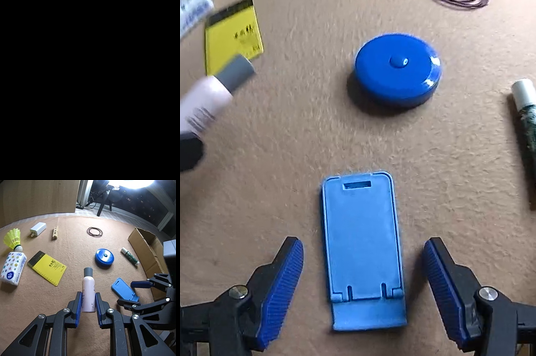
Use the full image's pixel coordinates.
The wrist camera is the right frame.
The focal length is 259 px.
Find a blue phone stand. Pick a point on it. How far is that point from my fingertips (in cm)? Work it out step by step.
Where the fingertips would meet: pixel (364, 247), depth ≈ 12.9 cm
Blue phone stand: pixel (363, 254), depth ≈ 12.1 cm
Ahead = object depth − fingertip depth = 12.1 − 12.9 = -0.8 cm
Right of the fingertips ≈ 0.0 cm
Down from the fingertips ≈ 0.1 cm
Straight-line distance = √(ahead² + right² + down²) = √((-0.8)² + 0.0² + 0.1²) = 0.8 cm
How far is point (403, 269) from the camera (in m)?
0.122
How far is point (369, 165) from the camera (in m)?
0.136
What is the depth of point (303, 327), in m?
0.118
